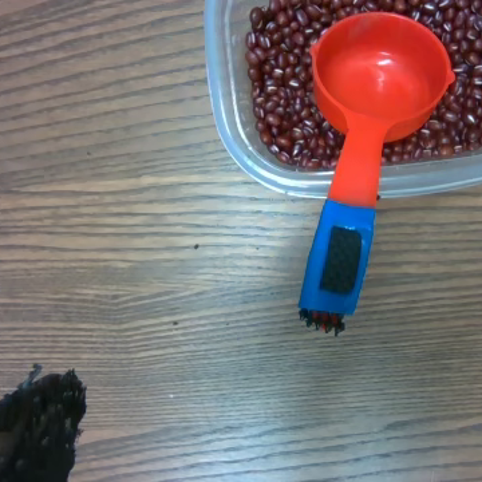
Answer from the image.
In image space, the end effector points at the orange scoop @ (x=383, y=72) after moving up.
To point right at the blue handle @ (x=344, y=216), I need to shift 0.019 m to the right and 0.006 m up.
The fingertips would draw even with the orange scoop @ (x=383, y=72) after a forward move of 0.170 m.
